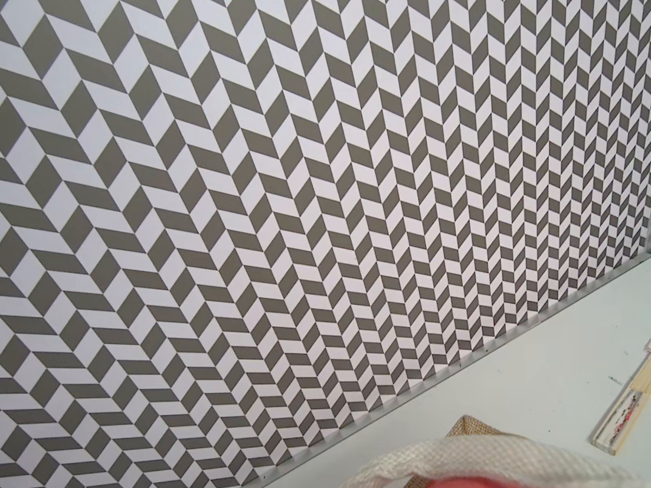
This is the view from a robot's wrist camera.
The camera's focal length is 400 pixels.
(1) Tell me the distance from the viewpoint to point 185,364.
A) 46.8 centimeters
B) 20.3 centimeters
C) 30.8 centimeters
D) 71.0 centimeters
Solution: A
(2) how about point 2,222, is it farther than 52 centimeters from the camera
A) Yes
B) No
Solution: B
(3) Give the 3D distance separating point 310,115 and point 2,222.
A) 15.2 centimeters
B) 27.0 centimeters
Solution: B
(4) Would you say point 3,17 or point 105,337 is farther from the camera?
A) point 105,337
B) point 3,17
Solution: A
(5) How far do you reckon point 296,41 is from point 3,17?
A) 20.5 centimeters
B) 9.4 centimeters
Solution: A
